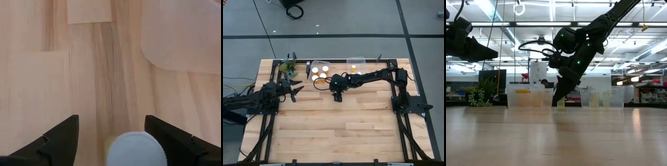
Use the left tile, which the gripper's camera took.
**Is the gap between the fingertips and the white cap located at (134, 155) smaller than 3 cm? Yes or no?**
no

